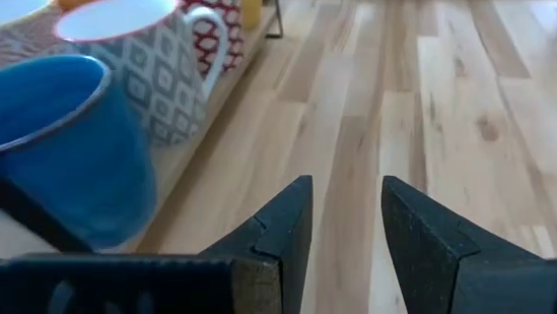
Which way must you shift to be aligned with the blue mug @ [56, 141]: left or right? left
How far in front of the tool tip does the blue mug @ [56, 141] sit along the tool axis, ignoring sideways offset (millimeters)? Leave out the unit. 42
